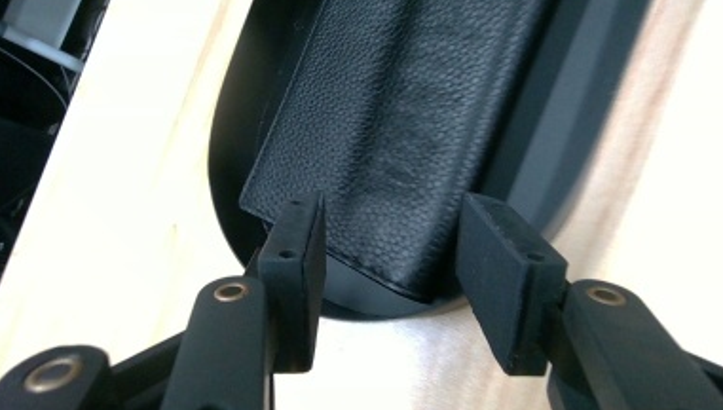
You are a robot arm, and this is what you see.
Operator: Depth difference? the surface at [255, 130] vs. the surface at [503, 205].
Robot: About 4.1 in.
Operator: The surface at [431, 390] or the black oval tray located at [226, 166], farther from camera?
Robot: The black oval tray located at [226, 166].
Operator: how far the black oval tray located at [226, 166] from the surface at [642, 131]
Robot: About 6.3 in.
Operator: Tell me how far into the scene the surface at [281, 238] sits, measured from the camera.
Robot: About 3.2 in.
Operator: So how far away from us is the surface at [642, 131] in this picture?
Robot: About 5.3 in.
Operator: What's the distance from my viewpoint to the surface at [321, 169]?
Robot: About 6.5 in.
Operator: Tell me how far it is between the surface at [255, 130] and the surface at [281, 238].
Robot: About 5.1 in.
